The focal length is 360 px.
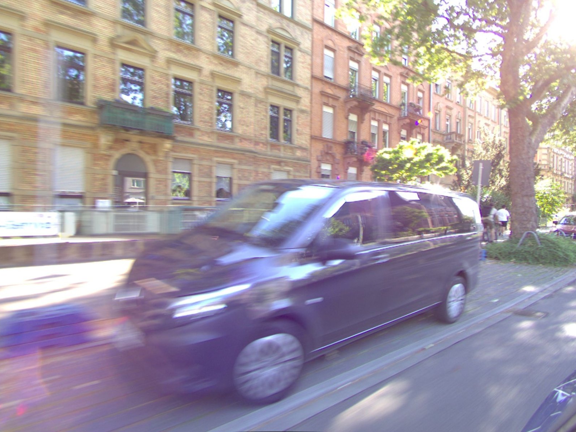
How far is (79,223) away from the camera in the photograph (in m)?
8.35

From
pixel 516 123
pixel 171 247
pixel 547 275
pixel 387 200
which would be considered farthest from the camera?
pixel 516 123

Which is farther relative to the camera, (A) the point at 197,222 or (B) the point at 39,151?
(B) the point at 39,151

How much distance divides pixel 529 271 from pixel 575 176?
256ft

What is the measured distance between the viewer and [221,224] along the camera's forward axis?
155 inches

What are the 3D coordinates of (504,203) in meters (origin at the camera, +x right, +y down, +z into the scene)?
(15.59, -0.90, 26.23)

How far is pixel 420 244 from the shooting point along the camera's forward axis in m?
4.18

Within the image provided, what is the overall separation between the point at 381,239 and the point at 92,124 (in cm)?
1366

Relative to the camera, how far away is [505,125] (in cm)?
4395

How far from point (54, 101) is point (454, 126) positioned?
37.4 metres

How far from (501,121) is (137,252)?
163ft

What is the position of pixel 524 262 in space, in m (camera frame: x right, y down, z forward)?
(6.94, 1.31, 10.71)

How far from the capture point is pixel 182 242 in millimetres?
3283

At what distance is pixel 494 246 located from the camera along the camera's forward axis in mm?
11930

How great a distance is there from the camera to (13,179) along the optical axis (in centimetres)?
1212

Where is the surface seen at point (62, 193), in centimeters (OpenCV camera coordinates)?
(-854, -81, 1330)

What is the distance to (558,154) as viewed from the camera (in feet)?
201

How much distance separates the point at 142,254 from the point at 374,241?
2.33 m

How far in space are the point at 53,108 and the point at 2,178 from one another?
11.3m

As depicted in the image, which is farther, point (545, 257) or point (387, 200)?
point (545, 257)

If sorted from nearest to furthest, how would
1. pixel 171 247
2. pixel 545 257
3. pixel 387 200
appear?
pixel 171 247 → pixel 387 200 → pixel 545 257

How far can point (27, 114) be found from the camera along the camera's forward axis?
484 inches

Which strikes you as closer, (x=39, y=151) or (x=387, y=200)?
(x=387, y=200)
